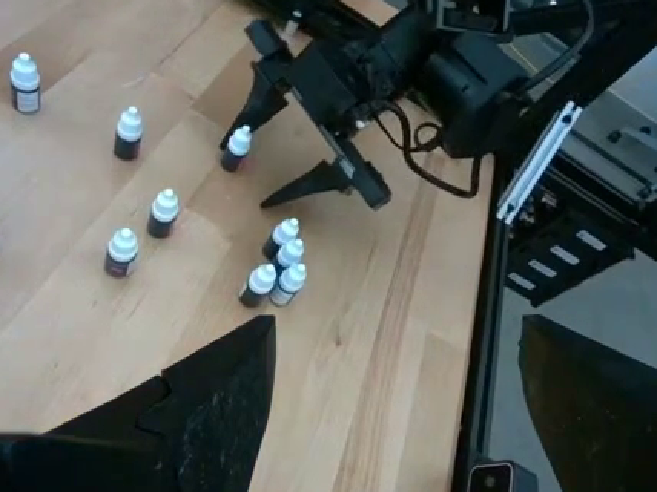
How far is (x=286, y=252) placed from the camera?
37.3 centimetres

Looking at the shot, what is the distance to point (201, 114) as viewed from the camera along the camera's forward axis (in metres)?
0.46

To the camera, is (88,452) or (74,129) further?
(74,129)

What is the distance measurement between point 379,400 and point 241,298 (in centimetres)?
13.5

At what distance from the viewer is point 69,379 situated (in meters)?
0.30

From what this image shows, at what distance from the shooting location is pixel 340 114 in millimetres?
348

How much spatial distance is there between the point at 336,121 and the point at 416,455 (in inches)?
10.29

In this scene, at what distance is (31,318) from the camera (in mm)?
312

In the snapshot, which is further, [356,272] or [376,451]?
[356,272]

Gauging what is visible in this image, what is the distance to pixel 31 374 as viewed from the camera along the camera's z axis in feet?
0.97

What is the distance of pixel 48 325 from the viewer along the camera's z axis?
1.031 feet

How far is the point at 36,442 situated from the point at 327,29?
0.61 metres

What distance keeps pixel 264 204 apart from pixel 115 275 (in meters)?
0.14

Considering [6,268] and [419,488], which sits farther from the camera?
[419,488]

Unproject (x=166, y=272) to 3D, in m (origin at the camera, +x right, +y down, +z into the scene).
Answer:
(-0.119, 0.019, 0.366)

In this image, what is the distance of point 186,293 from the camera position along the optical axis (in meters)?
0.36

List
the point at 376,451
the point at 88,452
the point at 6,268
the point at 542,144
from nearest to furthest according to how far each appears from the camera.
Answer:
the point at 88,452, the point at 6,268, the point at 376,451, the point at 542,144

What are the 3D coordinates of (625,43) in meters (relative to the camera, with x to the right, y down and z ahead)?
(0.300, -0.205, 0.494)

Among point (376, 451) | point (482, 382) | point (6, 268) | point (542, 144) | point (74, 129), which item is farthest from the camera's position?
point (542, 144)

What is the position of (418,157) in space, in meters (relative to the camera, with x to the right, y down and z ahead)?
(0.103, -0.102, 0.569)

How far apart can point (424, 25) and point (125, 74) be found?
26.4 centimetres

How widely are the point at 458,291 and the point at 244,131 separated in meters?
0.25

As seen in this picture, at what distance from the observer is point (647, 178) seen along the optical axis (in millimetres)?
2751
